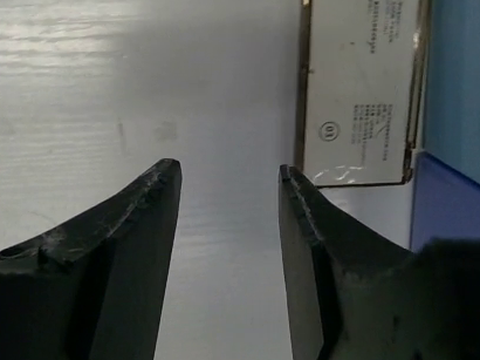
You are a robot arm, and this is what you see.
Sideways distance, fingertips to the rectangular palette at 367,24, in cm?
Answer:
right 5.4 cm
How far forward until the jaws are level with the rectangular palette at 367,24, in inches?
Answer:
2.5 in
